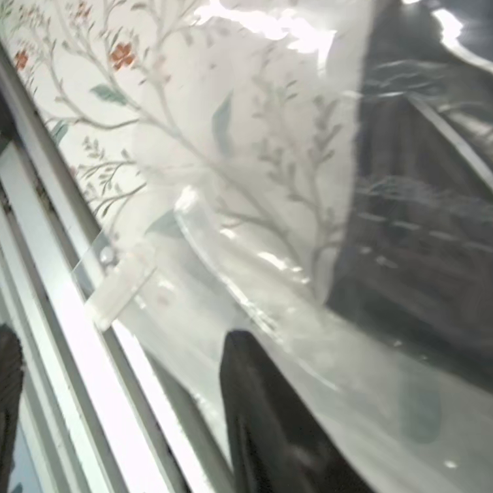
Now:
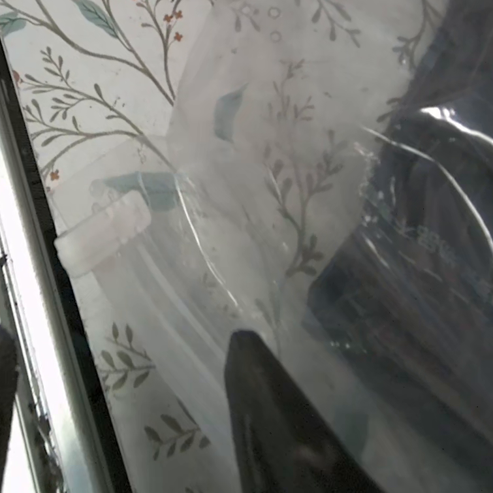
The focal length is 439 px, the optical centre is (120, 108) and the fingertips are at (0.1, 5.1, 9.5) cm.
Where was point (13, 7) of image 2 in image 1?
[58, 118]
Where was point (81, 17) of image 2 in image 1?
[99, 101]
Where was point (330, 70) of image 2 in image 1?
[300, 36]
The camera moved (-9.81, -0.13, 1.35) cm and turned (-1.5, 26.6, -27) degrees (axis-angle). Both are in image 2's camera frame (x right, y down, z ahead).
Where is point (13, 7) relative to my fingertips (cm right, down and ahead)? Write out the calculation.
Same point in image 1: (58, 118)
Lens distortion: small
With the camera's turn undone = (58, 118) rotated by (1.5, -26.6, 27) degrees = (-168, 18)
Shift in x = -168 - 13 = -181 px
Pixels from centre = -168 - 120 = -288 px
Depth = (focal length * move right - pixels from centre * move ahead) / shift = (439 * (-9.81) - (-288) * 1.35) / (-181) = (-4306.59 - (-388.8)) / (-181) = -3917.79 / (-181) = 21.6 cm
Right of the camera ~ -5.3 cm
Down from the camera ~ -4.6 cm
From the fingertips = (right, down, depth) - fingertips = (-5.3, -4.6, 21.6) - (0.1, 5.1, 9.5) = (-5.4, -9.7, 12.1) cm
Between the fingers? no
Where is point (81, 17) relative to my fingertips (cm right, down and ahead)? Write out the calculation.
Same point in image 1: (99, 101)
Lens distortion: small
With the camera's turn undone = (99, 101) rotated by (1.5, -26.6, 27) degrees = (-108, 26)
Shift in x = -108 - 81 = -189 px
Pixels from centre = -108 - 120 = -228 px
Depth = (focal length * move right - pixels from centre * move ahead) / shift = (439 * (-9.81) - (-228) * 1.35) / (-189) = (-4306.59 - (-307.8)) / (-189) = -3998.79 / (-189) = 21.2 cm
Right of the camera ~ -1.9 cm
Down from the camera ~ -4.1 cm
From the fingertips = (right, down, depth) - fingertips = (-1.9, -4.1, 21.2) - (0.1, 5.1, 9.5) = (-2.0, -9.2, 11.7) cm
Between the fingers? no
